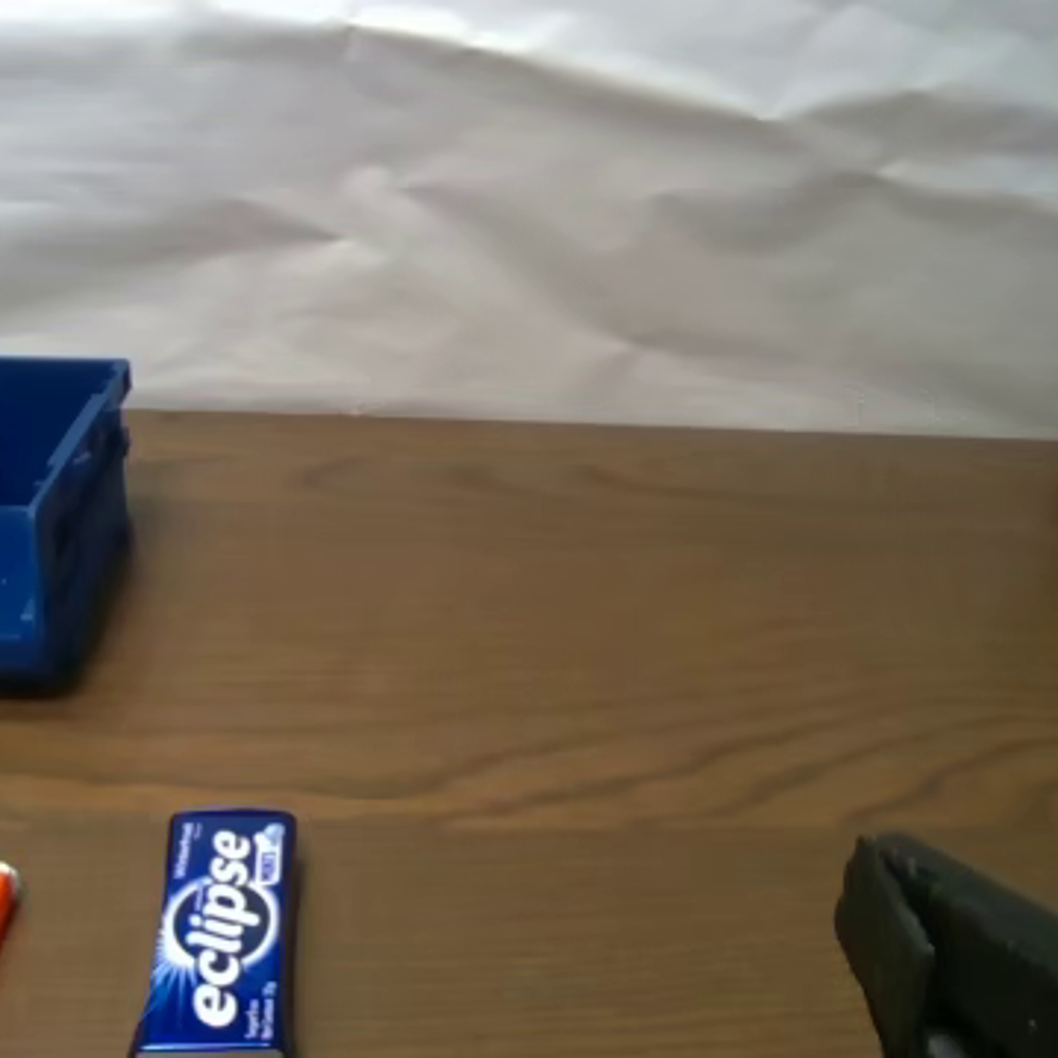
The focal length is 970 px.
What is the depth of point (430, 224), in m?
0.558
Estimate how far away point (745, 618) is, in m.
0.454
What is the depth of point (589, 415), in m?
0.639
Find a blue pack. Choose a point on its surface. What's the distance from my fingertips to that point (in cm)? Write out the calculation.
Where the fingertips would meet: pixel (405, 834), depth ≈ 9.9 cm
Blue pack: pixel (216, 1012), depth ≈ 24.1 cm
Ahead = object depth − fingertip depth = 24.1 − 9.9 = 14.2 cm
Right of the fingertips ≈ -4.7 cm
Down from the fingertips ≈ 8.9 cm
Total distance = √(ahead² + right² + down²) = √(14.2² + (-4.7)² + 8.9²) = 17.4 cm
